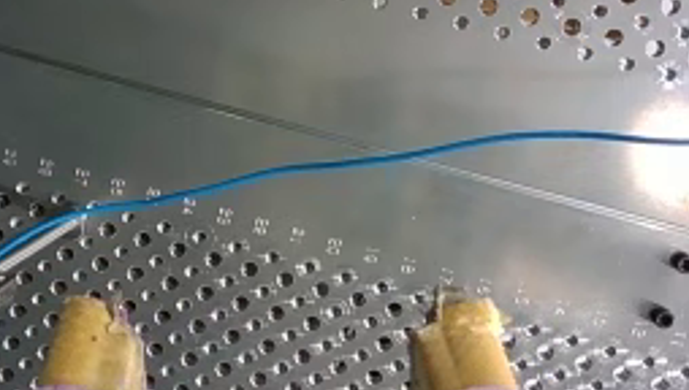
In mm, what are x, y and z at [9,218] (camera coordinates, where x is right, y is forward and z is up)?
(-182, 430, -12)

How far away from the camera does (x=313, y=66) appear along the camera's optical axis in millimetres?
409

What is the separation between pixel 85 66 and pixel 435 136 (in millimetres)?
182

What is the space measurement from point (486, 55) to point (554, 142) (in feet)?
0.179

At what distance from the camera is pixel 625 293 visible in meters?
0.427

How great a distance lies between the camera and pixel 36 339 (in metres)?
0.444

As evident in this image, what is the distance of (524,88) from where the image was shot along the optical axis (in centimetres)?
40.8

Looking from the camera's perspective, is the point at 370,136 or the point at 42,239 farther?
the point at 370,136

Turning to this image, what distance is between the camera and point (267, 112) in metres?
0.414

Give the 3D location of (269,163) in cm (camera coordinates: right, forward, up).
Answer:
(-3.8, 41.9, 1.6)

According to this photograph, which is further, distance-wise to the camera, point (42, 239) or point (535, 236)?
point (535, 236)

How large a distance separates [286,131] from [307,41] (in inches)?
1.81

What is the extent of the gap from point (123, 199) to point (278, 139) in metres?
0.089

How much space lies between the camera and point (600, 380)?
437 mm

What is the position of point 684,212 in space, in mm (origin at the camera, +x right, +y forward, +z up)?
(165, 417, -9)

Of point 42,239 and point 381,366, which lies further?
point 381,366

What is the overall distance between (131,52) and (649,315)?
29.4 cm

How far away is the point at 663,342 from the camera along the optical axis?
1.415 feet

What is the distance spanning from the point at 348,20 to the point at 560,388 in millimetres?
220

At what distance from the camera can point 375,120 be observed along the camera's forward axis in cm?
41.3

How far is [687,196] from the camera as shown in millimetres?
416
